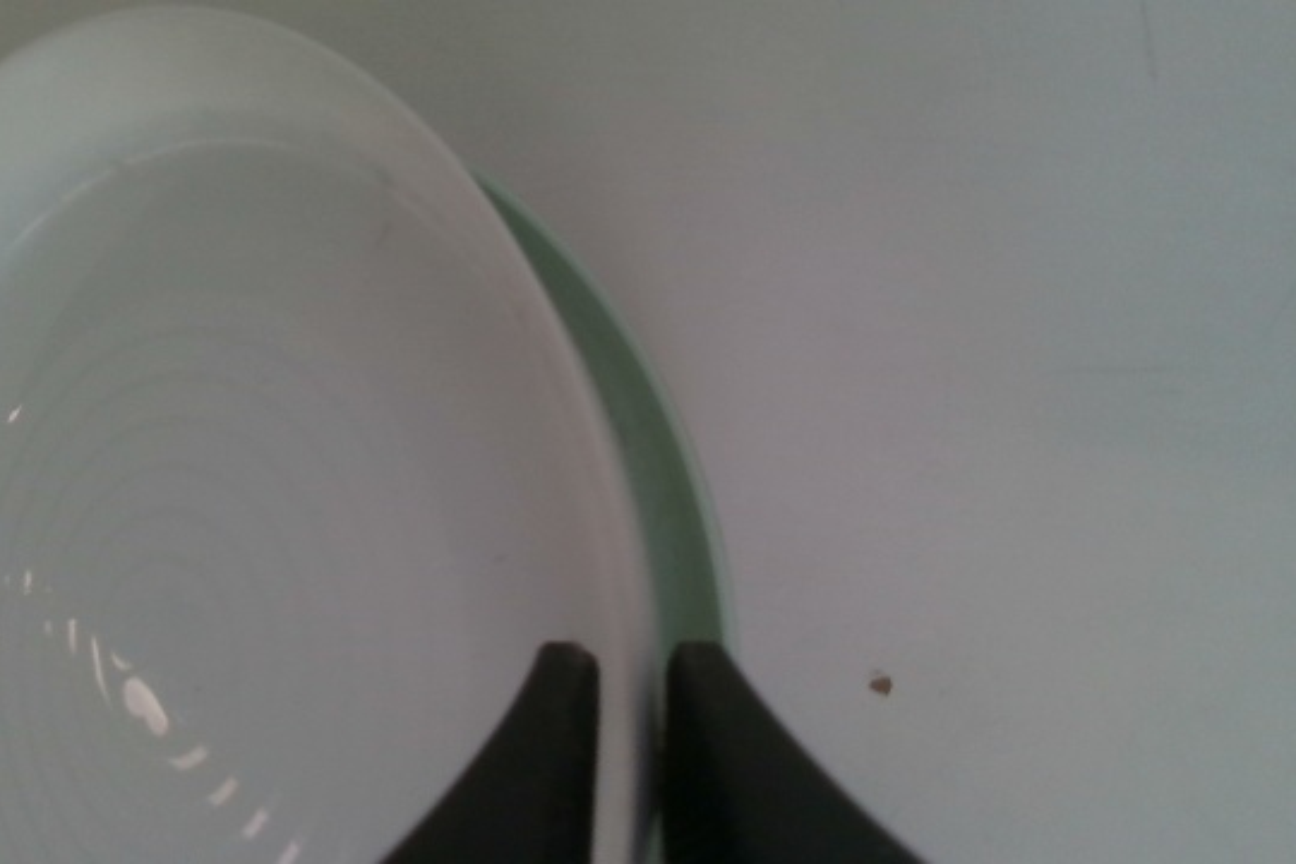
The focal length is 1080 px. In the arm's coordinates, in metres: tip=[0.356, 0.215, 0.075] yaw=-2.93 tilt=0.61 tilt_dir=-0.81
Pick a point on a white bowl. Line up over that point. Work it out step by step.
White bowl: at (164, 457)
Where the gripper would land: (734, 684)
Gap right in the image ≈ -0.098 m
Gap up in the image ≈ 0.036 m
Image right, in the arm's axes = (cos(yaw), sin(yaw)) = (cos(-2.93), sin(-2.93)) = (-0.978, -0.210)
Image up, in the arm's axes = (-sin(yaw), cos(yaw)) = (0.210, -0.978)
Move = gap right × image right + gap up × image up = -0.098 × (-0.978, -0.210) + 0.036 × (0.210, -0.978) = (0.103, -0.015) m
New position = tip + move = (0.356, 0.215) + (0.103, -0.015) = (0.459, 0.200) m
Distance to move = √(0.103² + (-0.015)²) = 0.104 m
Lined up already (within 0.02 m)? 0.104 ≥ 0.02, so no
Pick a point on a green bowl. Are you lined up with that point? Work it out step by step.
Green bowl: at (649, 457)
Where the gripper would land: (734, 684)
Gap right in the image ≈ -0.014 m
Gap up in the image ≈ 0.036 m
Image right, in the arm's axes = (cos(yaw), sin(yaw)) = (cos(-2.93), sin(-2.93)) = (-0.978, -0.210)
Image up, in the arm's axes = (-sin(yaw), cos(yaw)) = (0.210, -0.978)
Move = gap right × image right + gap up × image up = -0.014 × (-0.978, -0.210) + 0.036 × (0.210, -0.978) = (0.021, -0.032) m
New position = tip + move = (0.356, 0.215) + (0.021, -0.032) = (0.377, 0.183) m
Distance to move = √(0.021² + (-0.032)²) = 0.038 m
Lined up (within 0.02 m)? 0.038 ≥ 0.02, so no
